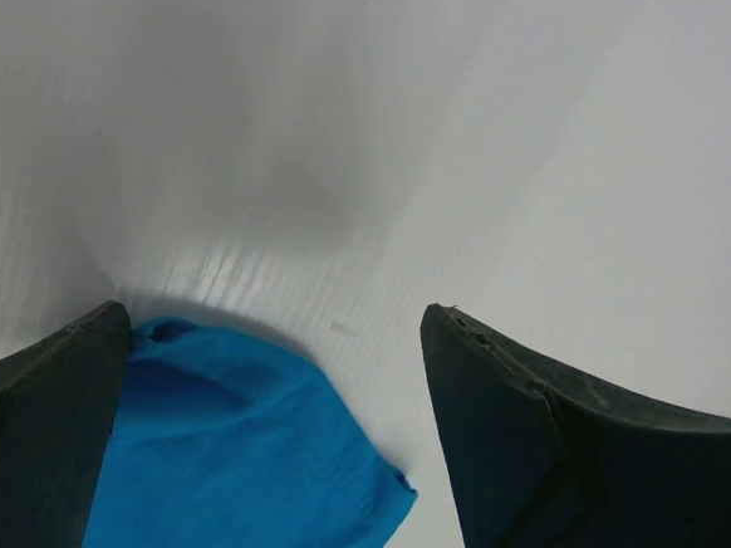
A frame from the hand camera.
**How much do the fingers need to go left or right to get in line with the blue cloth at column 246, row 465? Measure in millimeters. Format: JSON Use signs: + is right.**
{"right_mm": -13}

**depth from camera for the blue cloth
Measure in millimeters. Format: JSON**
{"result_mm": 189}

